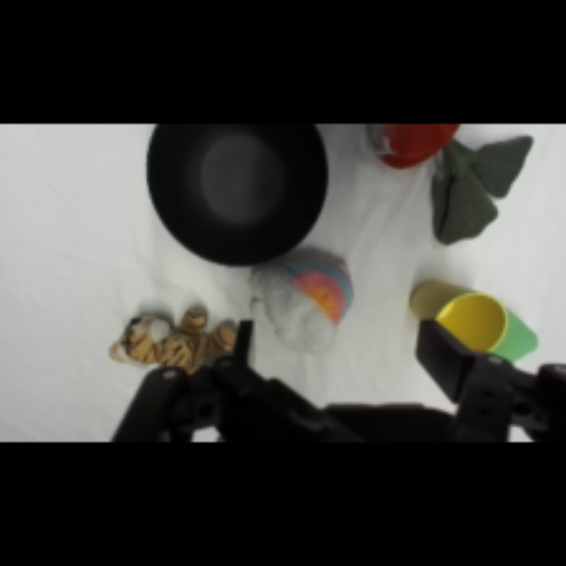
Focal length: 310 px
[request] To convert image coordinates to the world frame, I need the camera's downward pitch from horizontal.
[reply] 73 degrees
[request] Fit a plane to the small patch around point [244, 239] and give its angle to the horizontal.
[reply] 59 degrees
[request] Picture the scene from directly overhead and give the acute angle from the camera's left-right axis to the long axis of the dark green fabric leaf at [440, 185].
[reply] 79 degrees
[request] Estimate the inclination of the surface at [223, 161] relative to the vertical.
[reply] 89 degrees
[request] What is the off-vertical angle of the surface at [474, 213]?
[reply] 74 degrees
